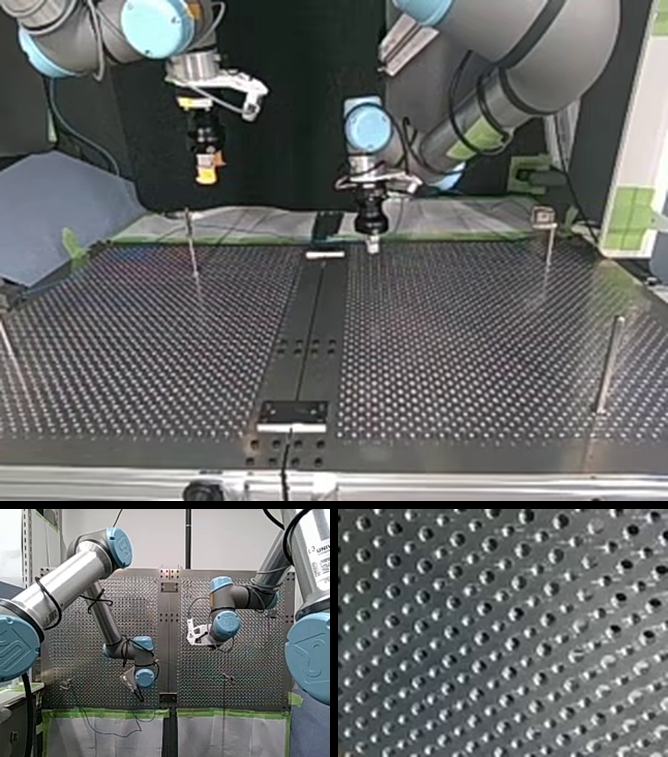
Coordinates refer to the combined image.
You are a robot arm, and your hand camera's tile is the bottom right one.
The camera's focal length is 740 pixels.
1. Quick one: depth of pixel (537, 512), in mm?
432 millimetres
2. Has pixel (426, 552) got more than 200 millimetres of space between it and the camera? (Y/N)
Y
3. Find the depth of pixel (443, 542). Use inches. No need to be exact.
18 inches
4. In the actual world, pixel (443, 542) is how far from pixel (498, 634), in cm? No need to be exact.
6 centimetres
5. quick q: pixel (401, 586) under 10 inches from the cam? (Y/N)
N
